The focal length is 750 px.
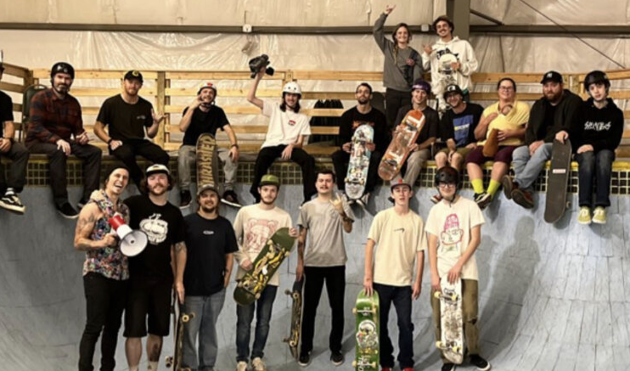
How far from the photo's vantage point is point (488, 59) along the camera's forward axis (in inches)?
482

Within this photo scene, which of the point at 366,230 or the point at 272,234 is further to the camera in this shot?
the point at 366,230

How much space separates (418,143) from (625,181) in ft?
7.02

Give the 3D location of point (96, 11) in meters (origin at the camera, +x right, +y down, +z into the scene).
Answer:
(-3.62, -2.89, 12.80)

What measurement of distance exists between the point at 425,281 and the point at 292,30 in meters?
6.11

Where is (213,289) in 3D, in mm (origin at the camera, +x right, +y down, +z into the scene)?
(-827, 848, 6185)

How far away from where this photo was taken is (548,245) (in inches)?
272

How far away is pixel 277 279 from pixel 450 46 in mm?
4199

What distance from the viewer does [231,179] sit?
8193mm

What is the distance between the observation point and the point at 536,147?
23.0ft

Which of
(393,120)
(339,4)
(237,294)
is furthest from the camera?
(339,4)

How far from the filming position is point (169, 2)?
41.9ft

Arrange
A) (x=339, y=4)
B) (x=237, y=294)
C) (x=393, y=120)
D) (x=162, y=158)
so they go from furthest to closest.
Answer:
(x=339, y=4) → (x=393, y=120) → (x=162, y=158) → (x=237, y=294)

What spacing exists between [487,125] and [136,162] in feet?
12.0

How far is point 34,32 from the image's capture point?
12.8 metres

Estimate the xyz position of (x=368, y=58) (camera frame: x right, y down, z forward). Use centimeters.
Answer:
(88, -209, 1238)

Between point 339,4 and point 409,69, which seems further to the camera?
point 339,4

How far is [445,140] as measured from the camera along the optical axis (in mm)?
7974

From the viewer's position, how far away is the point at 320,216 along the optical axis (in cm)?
676

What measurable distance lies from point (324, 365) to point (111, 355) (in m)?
1.89

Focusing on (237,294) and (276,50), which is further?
(276,50)

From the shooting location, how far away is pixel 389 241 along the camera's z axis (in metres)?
6.42

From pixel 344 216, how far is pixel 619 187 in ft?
8.28
